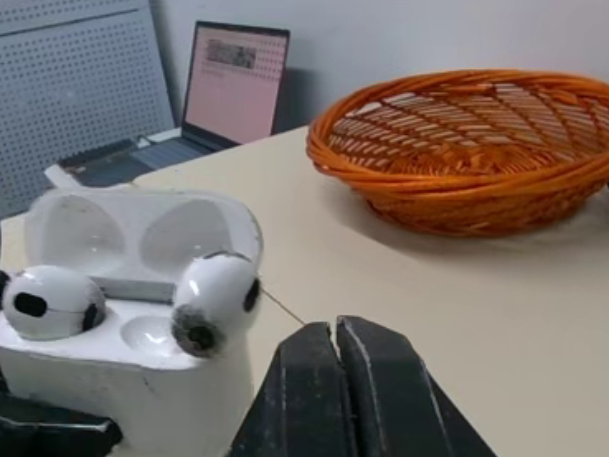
Tell me the distance between the camera and the surface at (223, 235). Measure in inches. Answer: The range from the camera to the surface at (223, 235) is 5.3 in.
camera-to-surface at (32, 221) minus camera-to-surface at (382, 429), in inches? Answer: The surface at (32, 221) sits deeper in the scene than the surface at (382, 429), by 3.0 in.
Along the optical axis, what's the offset from the surface at (236, 291) to the surface at (459, 89), in inches? Answer: The surface at (459, 89) is more remote from the camera than the surface at (236, 291) by 22.2 in.
